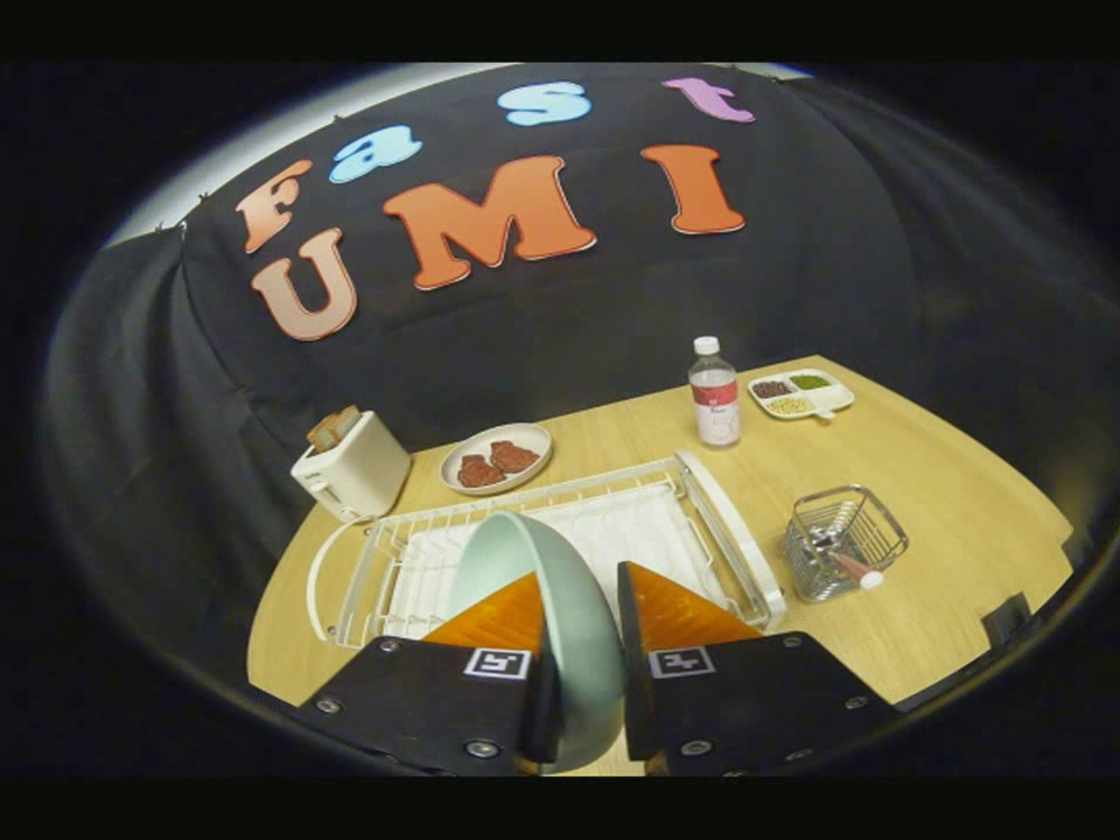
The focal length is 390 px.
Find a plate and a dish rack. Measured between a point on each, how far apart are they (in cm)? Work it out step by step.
Plate: at (526, 435), depth ≈ 66.8 cm
Dish rack: at (650, 515), depth ≈ 44.9 cm
Difference in the image plane ≈ 20.5 cm
Depth difference = 66.8 - 44.9 = 21.9 cm
Straight-line distance = sqrt(difference in the image plane^2 + depth difference^2) = sqrt(20.5^2 + 21.9^2) = 30.0 cm
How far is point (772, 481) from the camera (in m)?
0.416
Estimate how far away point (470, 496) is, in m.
0.601
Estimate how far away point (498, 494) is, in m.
0.580
